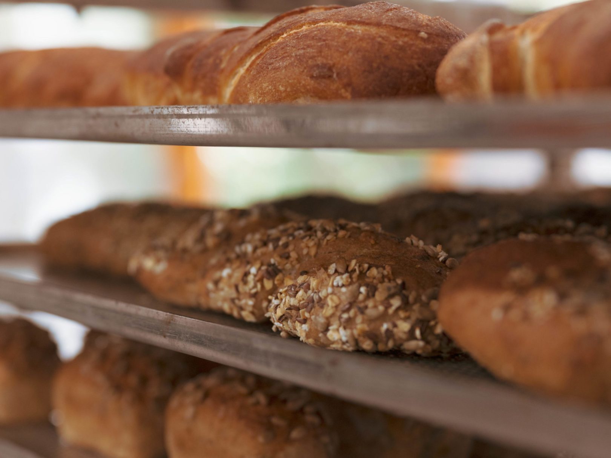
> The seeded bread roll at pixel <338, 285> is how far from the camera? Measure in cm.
Roughly 47.2 centimeters from the viewpoint.
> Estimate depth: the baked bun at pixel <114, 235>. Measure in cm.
I'd estimate 67.1 centimeters.
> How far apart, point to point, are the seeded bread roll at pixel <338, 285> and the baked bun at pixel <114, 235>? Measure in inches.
9.7 inches
